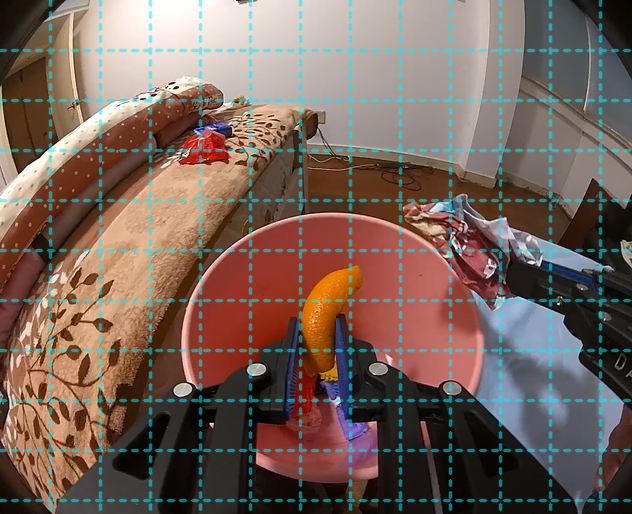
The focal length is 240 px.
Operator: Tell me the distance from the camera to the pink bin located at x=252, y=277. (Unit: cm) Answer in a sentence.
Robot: The distance from the camera to the pink bin located at x=252, y=277 is 22.9 cm.
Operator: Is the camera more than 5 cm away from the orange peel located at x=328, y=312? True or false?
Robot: true
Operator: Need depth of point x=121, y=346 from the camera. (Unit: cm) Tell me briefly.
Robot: Along the camera's viewing axis, point x=121, y=346 is 16.0 cm out.
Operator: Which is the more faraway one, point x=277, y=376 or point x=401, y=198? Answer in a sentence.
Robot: Of point x=277, y=376 and point x=401, y=198, the more distant from the viewpoint is point x=401, y=198.
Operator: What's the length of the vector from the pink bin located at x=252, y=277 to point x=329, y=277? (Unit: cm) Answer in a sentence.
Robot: The distance separating the pink bin located at x=252, y=277 and point x=329, y=277 is roughly 11.7 cm.
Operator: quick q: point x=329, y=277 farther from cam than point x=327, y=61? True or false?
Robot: false
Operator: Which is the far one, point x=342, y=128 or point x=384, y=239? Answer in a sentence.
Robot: Given point x=342, y=128 and point x=384, y=239, the farther one from the lens is point x=342, y=128.
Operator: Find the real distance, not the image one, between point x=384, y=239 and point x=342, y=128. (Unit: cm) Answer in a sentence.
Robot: The direct distance between point x=384, y=239 and point x=342, y=128 works out to 149.1 cm.
